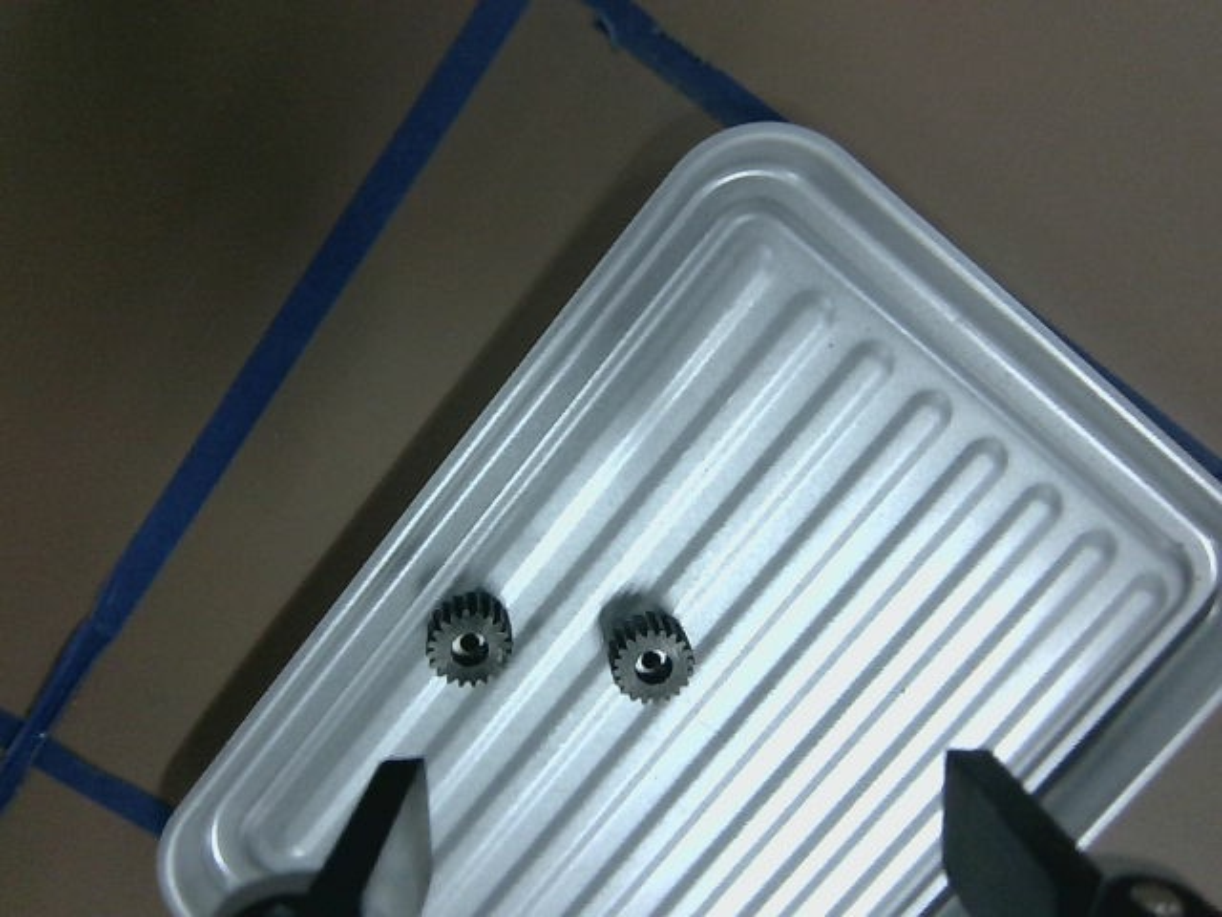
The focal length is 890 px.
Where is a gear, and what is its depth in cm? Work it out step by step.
Pixel: (468, 644)
Opposite edges: (426, 649), (511, 628)
Apparent size = sqrt((511 - 426)^2 + (649 - 628)^2) = 88 px
Real size ≈ 2.1 cm
Distance from the camera = focal length * real size / apparent size = 890 * 2.1 / 88 = 21.2 cm
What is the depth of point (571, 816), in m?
0.245
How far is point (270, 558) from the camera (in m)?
0.231
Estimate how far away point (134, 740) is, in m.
0.238
